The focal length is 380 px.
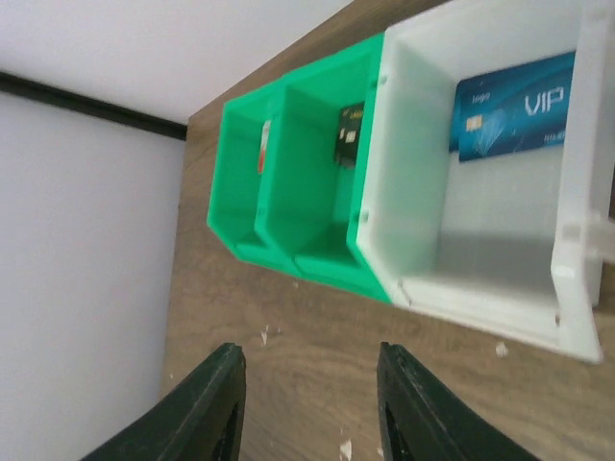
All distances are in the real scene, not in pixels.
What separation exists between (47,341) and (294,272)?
0.56 m

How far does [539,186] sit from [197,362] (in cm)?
53.8

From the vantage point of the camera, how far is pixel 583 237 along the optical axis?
0.15 metres

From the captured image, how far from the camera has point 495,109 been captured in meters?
0.25

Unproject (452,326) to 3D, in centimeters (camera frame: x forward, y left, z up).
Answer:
(26.7, -10.5, -6.8)

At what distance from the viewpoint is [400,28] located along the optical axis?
0.767ft

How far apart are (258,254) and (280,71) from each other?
25.5cm

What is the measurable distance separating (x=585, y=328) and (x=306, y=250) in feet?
0.76

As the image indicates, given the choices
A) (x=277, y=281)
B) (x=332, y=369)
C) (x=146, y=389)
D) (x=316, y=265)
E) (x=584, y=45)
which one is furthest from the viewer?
(x=146, y=389)

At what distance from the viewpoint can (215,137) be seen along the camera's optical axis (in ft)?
2.12

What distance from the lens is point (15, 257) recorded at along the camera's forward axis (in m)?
0.64

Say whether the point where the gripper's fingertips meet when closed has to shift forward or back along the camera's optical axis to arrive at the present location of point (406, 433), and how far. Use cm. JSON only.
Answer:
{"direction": "back", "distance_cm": 2.0}

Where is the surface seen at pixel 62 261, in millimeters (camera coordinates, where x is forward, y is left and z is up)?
(679, 444, -57)

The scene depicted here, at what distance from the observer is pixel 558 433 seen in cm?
20.9

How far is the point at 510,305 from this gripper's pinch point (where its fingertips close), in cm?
14.7

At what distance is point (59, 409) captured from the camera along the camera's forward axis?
665 mm

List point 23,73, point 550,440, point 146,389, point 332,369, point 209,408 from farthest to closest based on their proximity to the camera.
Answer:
point 146,389
point 23,73
point 332,369
point 550,440
point 209,408

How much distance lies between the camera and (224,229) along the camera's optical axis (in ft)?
1.45

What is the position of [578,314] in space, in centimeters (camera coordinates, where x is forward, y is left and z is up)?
(16.5, -12.1, -3.8)

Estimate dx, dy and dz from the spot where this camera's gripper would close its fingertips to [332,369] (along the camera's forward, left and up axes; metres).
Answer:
(0.261, -0.024, -0.098)

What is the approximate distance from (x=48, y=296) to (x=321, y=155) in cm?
59.2

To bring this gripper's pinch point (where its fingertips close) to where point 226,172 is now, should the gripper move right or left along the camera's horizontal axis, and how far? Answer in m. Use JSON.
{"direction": "left", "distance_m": 0.094}

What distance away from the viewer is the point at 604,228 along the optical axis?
0.16 metres

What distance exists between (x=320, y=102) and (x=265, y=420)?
0.35 m

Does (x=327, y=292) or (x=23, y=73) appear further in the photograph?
(x=23, y=73)

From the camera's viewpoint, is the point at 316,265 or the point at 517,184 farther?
the point at 316,265

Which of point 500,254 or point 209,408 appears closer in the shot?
point 209,408
